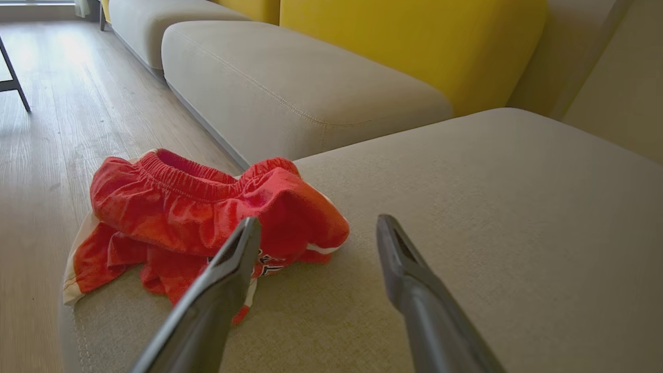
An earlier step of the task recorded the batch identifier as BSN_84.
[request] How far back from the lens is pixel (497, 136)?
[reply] It's roughly 52.4 cm from the lens.
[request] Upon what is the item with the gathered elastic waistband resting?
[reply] On a sofa seat cushion
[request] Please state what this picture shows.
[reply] The picture shows a crumpled red garment lying on a beige-grey sofa seat, with two gripper fingers visible in the foreground.
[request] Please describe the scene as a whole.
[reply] The scene is an indoor seating area with beige-grey sofa seats, yellow backrests and a wood-look floor. A crumpled red garment with white details lies near the edge of the closest seat. Two dark gripper fingers extend into view from the bottom of the picture.
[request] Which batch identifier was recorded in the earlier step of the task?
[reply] The recorded batch identifier was BSN_84.
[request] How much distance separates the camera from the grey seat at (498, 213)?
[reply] 33.4 cm.
